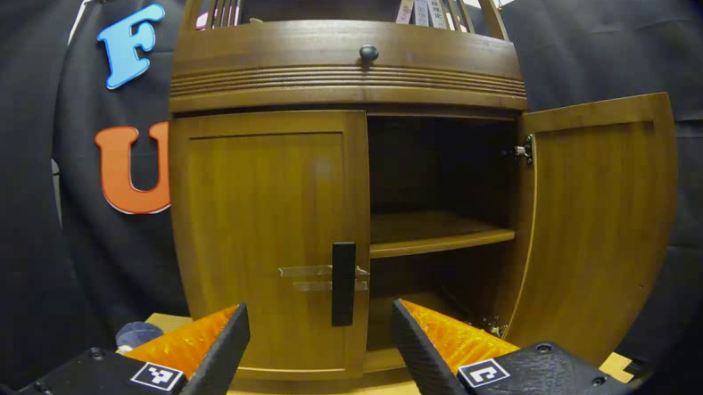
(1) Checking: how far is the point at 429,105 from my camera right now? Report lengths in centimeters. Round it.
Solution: About 36 centimeters from the camera.
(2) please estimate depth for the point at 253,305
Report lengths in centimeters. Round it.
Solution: 36 centimeters from the camera.
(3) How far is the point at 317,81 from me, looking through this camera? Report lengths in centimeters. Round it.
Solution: 33 centimeters, roughly.
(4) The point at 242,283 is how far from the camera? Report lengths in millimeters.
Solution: 352 millimeters from the camera.
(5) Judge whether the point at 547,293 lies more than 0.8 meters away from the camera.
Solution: No
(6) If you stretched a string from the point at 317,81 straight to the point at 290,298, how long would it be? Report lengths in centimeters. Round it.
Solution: Roughly 33 centimeters in a straight line.
